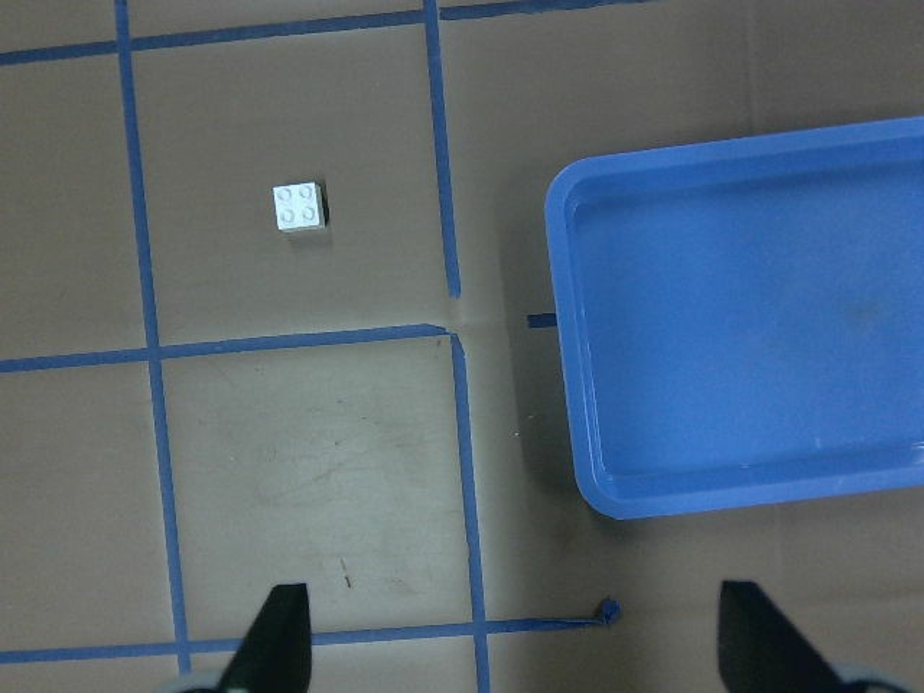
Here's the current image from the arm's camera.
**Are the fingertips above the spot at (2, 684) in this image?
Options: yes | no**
yes

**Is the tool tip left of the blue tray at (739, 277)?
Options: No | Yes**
Yes

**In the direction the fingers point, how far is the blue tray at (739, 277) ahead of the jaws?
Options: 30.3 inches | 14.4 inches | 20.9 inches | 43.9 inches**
14.4 inches

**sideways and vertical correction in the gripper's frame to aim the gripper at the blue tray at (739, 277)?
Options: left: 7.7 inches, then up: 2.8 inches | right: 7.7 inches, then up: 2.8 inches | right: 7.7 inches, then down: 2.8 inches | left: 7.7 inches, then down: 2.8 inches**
right: 7.7 inches, then up: 2.8 inches

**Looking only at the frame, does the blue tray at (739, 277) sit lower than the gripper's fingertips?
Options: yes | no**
no

